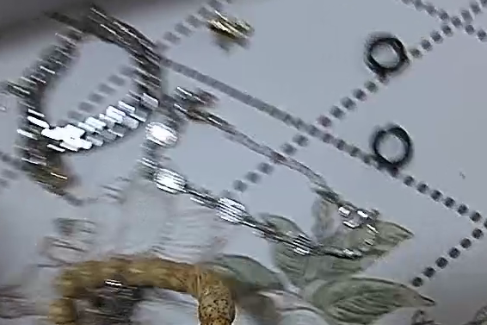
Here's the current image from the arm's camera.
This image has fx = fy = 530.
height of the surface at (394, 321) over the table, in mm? It's 0mm up.
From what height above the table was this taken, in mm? The camera is at 164mm.
